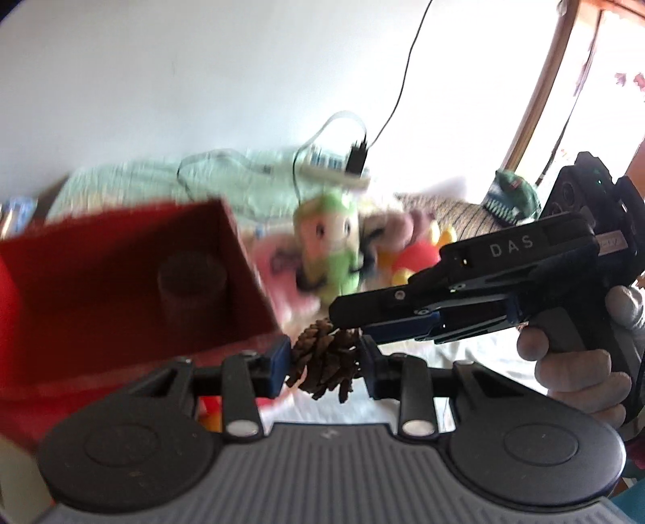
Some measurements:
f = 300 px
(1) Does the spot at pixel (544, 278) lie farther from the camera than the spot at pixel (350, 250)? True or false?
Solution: False.
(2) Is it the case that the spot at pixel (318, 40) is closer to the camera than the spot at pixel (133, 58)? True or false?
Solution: False.
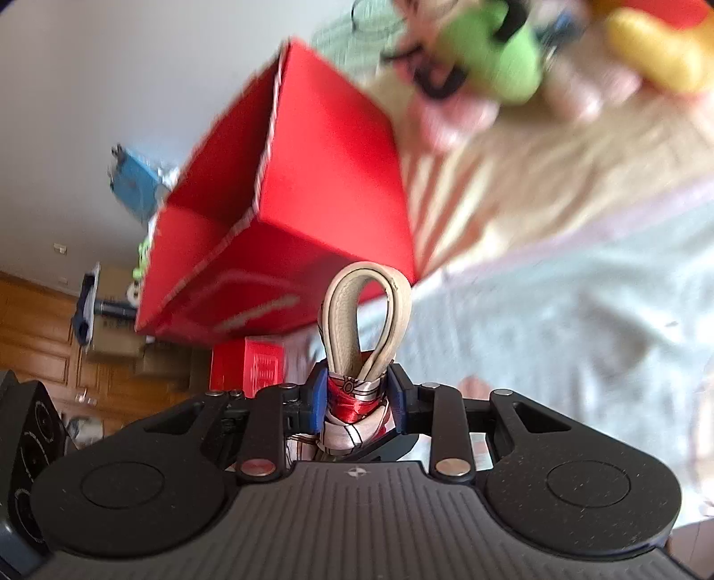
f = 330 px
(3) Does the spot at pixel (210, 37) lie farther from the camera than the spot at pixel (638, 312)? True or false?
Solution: True.
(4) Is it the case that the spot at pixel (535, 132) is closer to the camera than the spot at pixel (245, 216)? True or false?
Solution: True.
